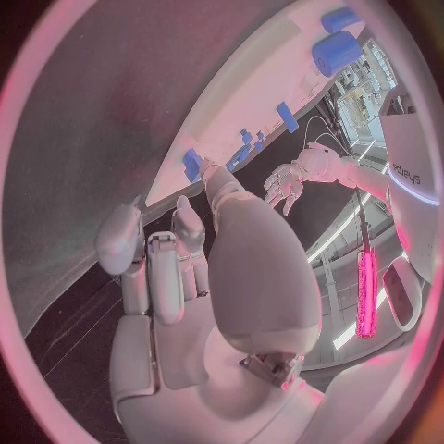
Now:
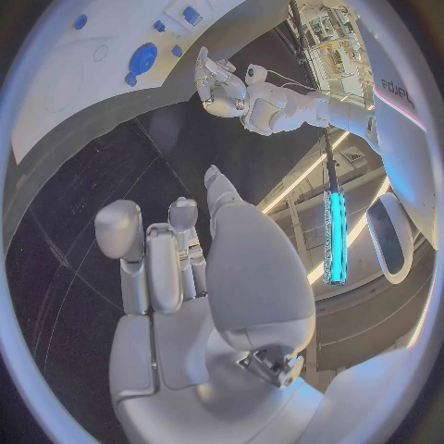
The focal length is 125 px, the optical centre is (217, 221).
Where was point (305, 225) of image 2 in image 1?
[339, 283]
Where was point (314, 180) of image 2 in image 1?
[349, 236]
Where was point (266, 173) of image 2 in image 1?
[304, 233]
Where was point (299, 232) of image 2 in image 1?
[333, 291]
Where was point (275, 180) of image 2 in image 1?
[311, 240]
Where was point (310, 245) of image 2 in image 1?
[343, 305]
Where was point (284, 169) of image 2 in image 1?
[320, 229]
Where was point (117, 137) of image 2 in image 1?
hidden
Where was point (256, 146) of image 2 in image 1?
[296, 209]
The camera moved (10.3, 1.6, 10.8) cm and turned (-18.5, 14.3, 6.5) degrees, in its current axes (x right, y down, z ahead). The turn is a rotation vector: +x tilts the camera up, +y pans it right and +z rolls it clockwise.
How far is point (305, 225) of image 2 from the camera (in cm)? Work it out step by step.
In image 1: (339, 283)
Lens distortion: too large to triangulate
Depth: about 233.2 cm
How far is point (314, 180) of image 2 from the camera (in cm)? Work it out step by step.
In image 1: (349, 236)
Lens distortion: too large to triangulate
Depth: about 272.4 cm
